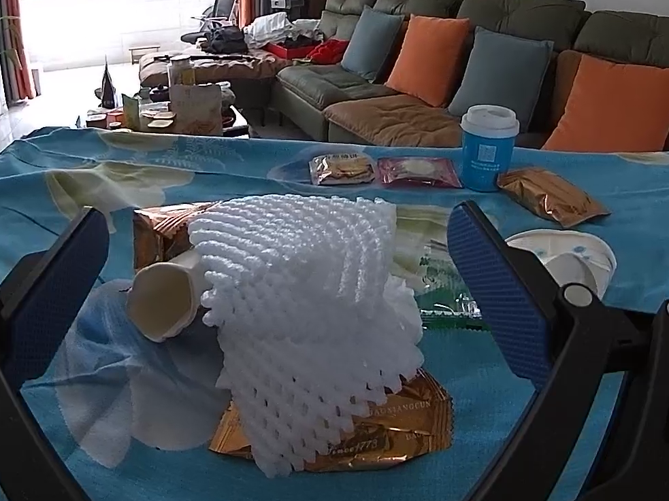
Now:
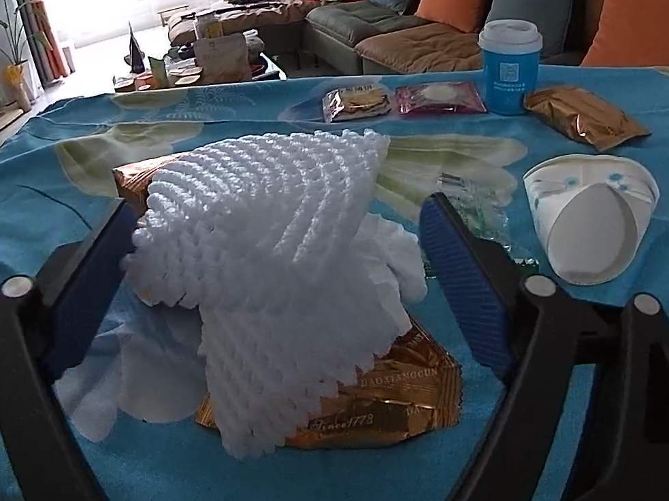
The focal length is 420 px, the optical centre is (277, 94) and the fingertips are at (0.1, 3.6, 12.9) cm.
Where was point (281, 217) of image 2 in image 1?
[334, 268]
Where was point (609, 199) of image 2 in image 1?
[575, 267]
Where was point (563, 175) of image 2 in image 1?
[533, 246]
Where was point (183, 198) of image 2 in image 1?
[258, 249]
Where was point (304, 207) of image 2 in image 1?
[350, 260]
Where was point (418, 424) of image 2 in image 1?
[415, 448]
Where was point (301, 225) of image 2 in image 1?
[352, 274]
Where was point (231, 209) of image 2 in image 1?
[305, 259]
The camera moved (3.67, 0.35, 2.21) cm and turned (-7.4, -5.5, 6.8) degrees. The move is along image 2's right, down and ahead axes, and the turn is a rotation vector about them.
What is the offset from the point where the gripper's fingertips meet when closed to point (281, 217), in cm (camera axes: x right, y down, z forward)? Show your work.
In image 1: (334, 268)
Lens distortion: small
With the camera's turn undone = (334, 268) rotated by (7.4, 5.5, -6.8) degrees = (389, 200)
Shift in x = 389 - 281 = 108 px
Pixels from centre = 389 - 277 = 112 px
Depth = (focal length × move right - pixels from centre × move ahead) / shift = (420 × 3.67 - 112 × 2.21) / 108 = (1541.4 - 247.52) / 108 = 1293.88 / 108 = 12.0 cm
Right of the camera = (x - centre x) × depth / focal length = (281 - 277) × 12.0 / 420 = 0.1 cm
Down from the camera = (y - centre y) × depth / focal length = (217 - 94) × 12.0 / 420 = 3.5 cm
Offset = (right, down, depth) - fingertips = (0.1, 3.5, 12.0) - (0.1, 3.6, 12.9) = (0.0, -0.1, -0.9) cm
Is that point where the fingertips would close? yes
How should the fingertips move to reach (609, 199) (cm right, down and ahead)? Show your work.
In image 1: (575, 267)
Lens distortion: too large to triangulate
Estimated depth ≈ 14.6 cm
Right of the camera ≈ 15.6 cm
Down from the camera ≈ 5.0 cm
Offset = (right, down, depth) - fingertips = (15.6, 5.0, 14.6) - (0.1, 3.6, 12.9) = (15.5, 1.4, 1.7) cm
Is that point where the fingertips would close? no
